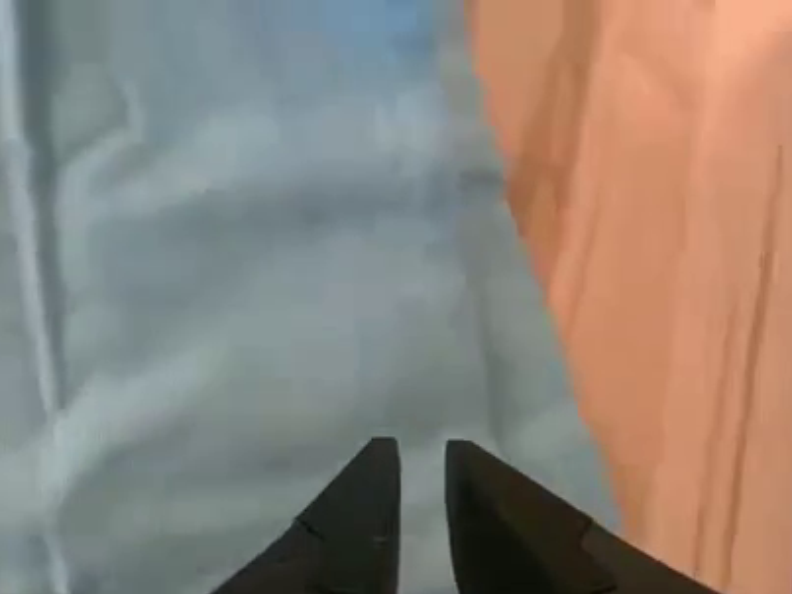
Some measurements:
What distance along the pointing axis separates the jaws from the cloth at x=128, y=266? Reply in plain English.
2.4 inches or so.
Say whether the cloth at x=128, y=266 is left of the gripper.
yep
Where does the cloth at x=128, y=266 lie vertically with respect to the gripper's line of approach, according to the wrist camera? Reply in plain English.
You need 0.9 inches up.
